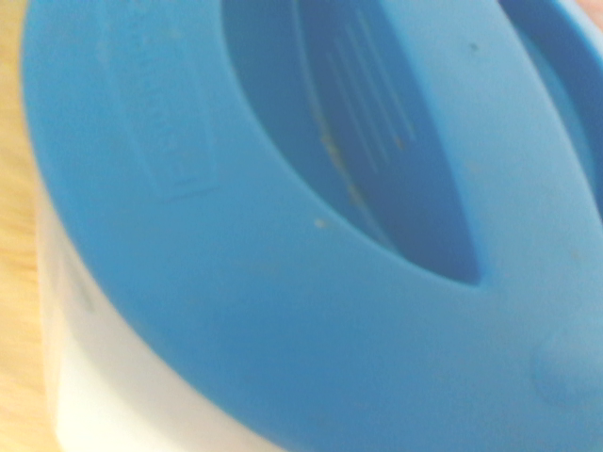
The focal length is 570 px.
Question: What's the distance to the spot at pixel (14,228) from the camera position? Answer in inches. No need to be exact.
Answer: Its depth is about 15 inches.

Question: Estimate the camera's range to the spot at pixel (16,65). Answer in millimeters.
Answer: Depth: 413 millimeters.

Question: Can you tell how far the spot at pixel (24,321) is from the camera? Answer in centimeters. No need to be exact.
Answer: Its depth is about 38 centimeters.

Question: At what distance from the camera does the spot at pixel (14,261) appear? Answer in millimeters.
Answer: Maybe 384 millimeters.

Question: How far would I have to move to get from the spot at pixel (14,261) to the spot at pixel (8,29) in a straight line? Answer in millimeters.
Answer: ~169 millimeters

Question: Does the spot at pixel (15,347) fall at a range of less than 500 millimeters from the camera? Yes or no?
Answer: yes

